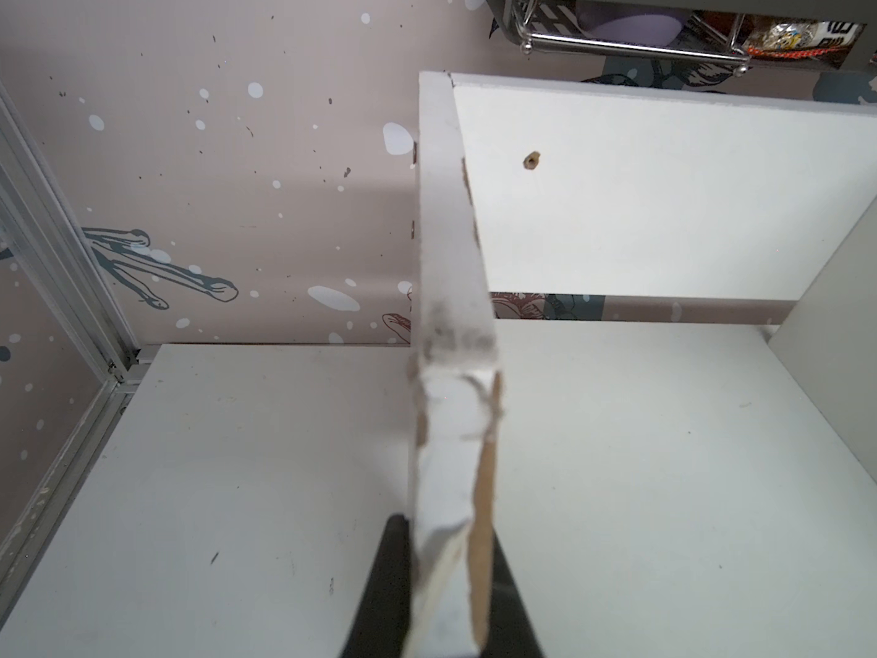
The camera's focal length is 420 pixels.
Test item: indicate whether the chipped white board at column 685, row 193 is located left or right of the gripper.
Answer:
Right, I think.
How far must I push the gripper forward so the fingertips line up with the chipped white board at column 685, row 193? (in metres)
Answer:
Estimated 0.095 m.
Please report the up or down distance, in the wrist camera image, between the gripper's pointing line and the chipped white board at column 685, row 193. (in metres)
Answer:
Approximately 0.051 m up.
